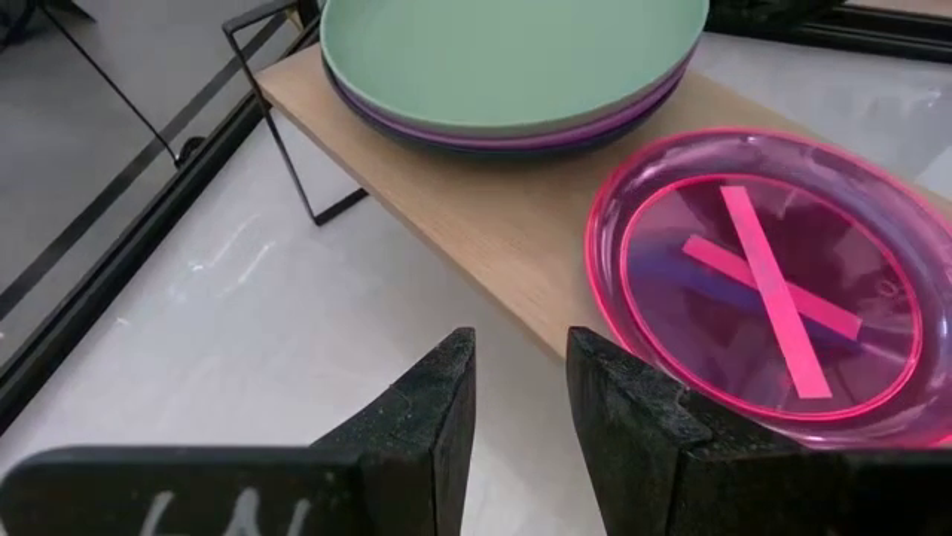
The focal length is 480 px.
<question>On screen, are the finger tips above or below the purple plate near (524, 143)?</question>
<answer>Below.</answer>
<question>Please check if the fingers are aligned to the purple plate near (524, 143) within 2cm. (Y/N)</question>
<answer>N.</answer>
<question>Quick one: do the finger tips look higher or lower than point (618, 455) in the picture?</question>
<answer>Higher.</answer>
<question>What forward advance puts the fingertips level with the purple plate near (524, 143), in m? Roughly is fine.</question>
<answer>0.12m.</answer>
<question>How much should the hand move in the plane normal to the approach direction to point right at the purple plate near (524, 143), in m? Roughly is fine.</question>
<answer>Right: 0.01m; up: 0.04m.</answer>
